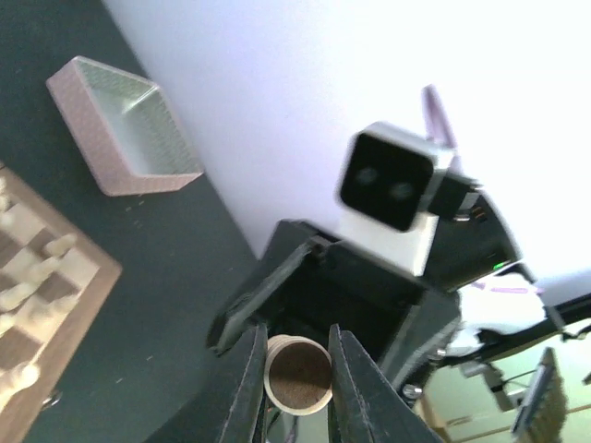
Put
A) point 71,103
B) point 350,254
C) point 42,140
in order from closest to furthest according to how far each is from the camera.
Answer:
point 350,254
point 42,140
point 71,103

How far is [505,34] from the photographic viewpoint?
2.007 ft

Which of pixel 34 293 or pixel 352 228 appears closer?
pixel 352 228

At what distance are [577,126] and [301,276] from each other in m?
0.684

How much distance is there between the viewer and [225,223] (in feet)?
2.294

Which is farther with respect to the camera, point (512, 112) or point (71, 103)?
point (512, 112)

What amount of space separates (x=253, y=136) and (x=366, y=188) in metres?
0.601

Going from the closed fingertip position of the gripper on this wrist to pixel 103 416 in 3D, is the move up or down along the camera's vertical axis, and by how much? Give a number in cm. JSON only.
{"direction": "down", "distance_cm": 14.2}

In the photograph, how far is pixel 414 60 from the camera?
0.649m

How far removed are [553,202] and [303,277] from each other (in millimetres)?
673

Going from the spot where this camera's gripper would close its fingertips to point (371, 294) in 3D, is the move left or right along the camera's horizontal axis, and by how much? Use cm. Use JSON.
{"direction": "right", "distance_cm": 3.6}

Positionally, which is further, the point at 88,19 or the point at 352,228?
the point at 88,19

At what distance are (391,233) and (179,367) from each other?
353mm

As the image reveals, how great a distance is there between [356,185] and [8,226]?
302mm

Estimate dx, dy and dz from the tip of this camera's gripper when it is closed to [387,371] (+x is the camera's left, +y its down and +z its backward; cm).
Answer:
(-3.0, 1.7, -2.7)

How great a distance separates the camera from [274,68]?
2.302ft

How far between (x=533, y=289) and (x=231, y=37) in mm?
666

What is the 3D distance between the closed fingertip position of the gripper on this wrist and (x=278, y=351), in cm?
2.2

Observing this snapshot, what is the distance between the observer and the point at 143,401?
0.367 m

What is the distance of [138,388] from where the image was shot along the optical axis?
37.0 cm

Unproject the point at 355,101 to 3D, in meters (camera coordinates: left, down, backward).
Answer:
(-0.112, -0.232, -0.687)

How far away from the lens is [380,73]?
0.666 metres

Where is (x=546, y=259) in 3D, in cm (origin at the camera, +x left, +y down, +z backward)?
(-48.3, 7.0, -69.4)

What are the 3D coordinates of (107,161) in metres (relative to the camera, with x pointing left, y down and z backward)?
(0.233, -0.076, -0.442)

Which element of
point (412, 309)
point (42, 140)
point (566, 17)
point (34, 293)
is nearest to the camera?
point (412, 309)

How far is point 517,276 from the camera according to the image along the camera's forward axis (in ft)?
1.453

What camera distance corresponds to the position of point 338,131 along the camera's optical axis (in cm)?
70.6
